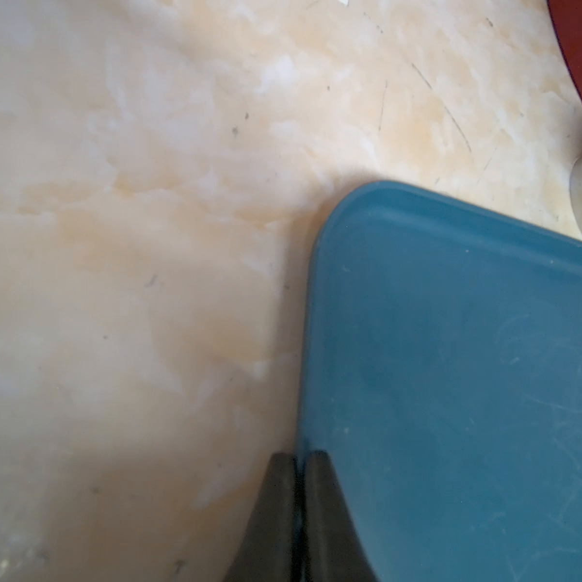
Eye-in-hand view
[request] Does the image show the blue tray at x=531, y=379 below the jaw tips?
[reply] no
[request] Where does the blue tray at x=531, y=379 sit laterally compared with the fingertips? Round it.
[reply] right 10 cm
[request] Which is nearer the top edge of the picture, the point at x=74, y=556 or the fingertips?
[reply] the fingertips
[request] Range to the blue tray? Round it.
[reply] 14 cm
